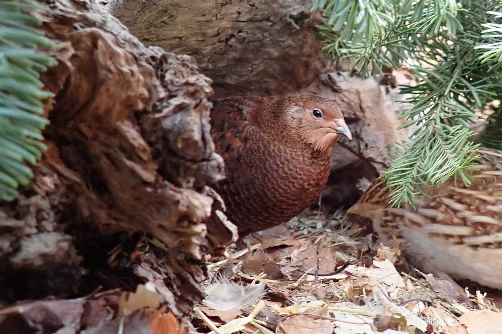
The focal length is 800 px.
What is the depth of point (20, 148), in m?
0.32
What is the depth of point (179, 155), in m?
0.35
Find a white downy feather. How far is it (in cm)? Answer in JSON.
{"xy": [231, 294], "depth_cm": 48.8}
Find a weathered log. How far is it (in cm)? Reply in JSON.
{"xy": [218, 2], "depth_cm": 58.3}
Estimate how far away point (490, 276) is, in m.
0.64
